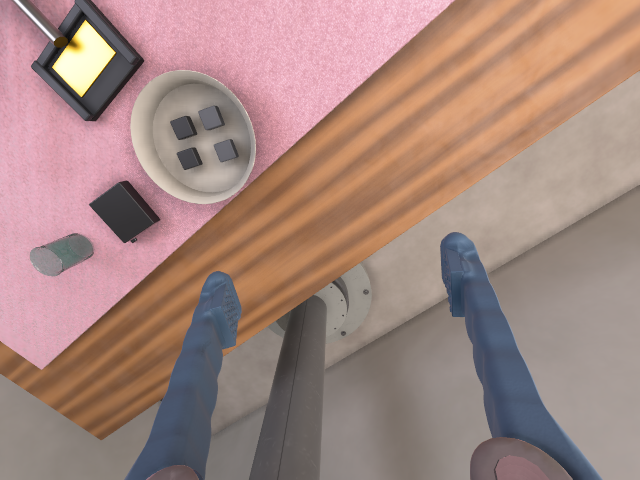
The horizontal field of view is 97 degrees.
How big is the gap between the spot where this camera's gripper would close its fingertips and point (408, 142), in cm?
27.6

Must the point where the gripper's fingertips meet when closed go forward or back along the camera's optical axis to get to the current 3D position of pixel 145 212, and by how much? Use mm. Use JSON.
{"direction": "forward", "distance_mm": 227}

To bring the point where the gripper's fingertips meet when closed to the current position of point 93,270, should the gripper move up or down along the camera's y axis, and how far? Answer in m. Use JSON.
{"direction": "down", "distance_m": 0.028}

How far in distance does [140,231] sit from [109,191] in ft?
0.215

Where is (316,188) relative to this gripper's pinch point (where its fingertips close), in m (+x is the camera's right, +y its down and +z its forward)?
(-0.014, -0.096, 0.232)

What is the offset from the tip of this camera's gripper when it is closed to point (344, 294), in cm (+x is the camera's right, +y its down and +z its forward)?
(9.2, 20.3, 99.1)

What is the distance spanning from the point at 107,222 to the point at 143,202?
0.188 ft

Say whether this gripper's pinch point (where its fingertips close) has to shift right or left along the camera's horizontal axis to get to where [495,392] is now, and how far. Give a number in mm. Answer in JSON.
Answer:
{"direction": "right", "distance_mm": 38}

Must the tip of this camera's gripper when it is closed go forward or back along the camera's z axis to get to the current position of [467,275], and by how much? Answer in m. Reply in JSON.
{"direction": "back", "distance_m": 0.049}

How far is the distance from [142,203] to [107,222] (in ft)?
0.186

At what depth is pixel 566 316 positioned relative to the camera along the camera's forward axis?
87.7 cm

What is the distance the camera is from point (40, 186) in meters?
0.416

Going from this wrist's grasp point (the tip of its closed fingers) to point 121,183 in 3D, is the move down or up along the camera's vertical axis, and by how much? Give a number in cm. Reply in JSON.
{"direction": "up", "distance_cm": 9.9}

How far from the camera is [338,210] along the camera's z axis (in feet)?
1.369

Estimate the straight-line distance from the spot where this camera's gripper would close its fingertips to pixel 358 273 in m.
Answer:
1.052

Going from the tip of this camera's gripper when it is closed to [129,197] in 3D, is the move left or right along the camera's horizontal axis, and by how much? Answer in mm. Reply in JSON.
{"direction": "left", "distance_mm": 275}

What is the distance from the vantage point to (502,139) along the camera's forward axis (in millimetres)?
371

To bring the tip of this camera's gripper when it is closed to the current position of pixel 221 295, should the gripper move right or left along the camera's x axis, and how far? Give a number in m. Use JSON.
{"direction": "left", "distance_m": 0.062}

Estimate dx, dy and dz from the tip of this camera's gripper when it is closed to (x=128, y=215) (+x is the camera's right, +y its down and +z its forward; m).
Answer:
(-0.282, -0.056, 0.227)

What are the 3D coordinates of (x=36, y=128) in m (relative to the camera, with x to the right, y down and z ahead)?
(-0.387, -0.152, 0.386)
